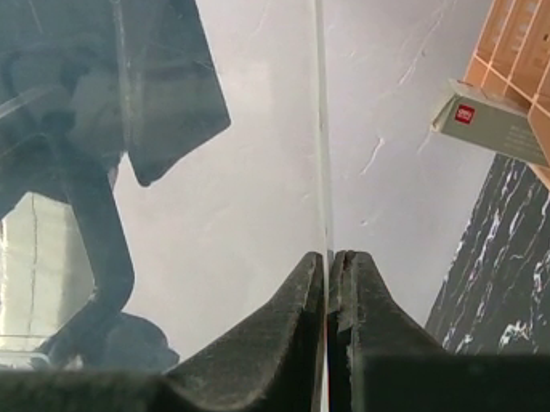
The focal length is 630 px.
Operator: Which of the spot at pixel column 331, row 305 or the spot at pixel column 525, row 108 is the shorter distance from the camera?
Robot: The spot at pixel column 331, row 305.
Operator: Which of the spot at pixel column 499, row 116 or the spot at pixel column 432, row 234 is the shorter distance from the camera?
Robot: The spot at pixel column 499, row 116.
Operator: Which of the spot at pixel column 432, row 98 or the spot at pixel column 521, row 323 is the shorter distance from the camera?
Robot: The spot at pixel column 521, row 323.
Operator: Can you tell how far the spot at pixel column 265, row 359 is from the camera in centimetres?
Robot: 8.1 centimeters.
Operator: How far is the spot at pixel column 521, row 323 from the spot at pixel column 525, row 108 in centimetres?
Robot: 20.3 centimeters.
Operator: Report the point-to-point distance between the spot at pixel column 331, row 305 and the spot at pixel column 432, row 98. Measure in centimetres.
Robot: 70.4 centimeters.
